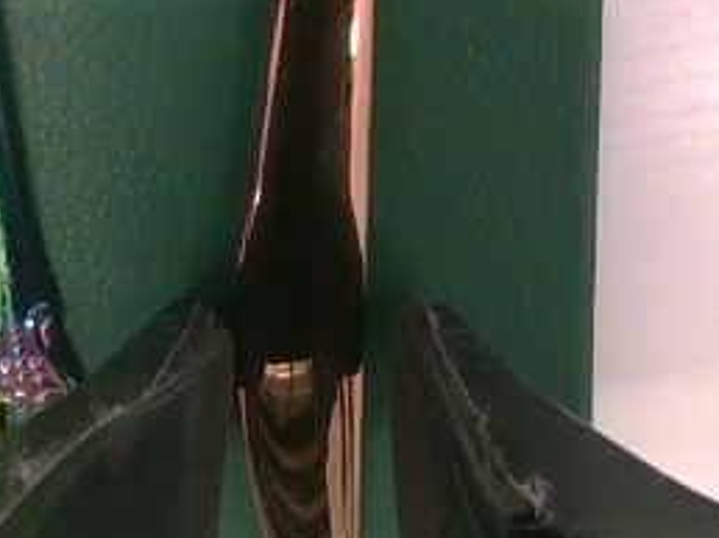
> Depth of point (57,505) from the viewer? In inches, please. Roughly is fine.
3 in
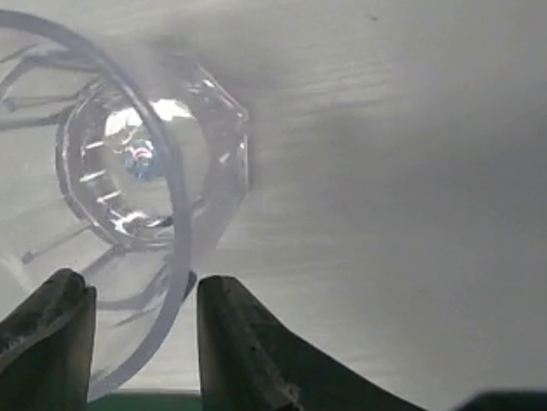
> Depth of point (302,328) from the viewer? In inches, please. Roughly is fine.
9 in
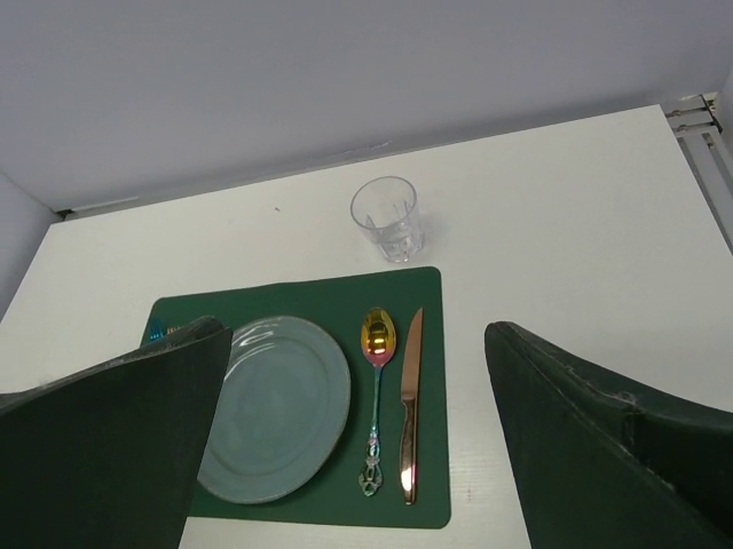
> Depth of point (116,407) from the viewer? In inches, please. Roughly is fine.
3 in
